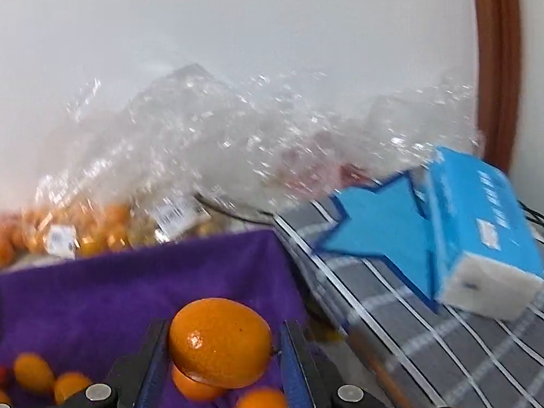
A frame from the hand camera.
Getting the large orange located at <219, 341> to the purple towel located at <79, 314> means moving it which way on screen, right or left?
left
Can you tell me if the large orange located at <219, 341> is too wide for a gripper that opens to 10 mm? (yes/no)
yes
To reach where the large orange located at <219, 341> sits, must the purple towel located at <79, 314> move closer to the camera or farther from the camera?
closer
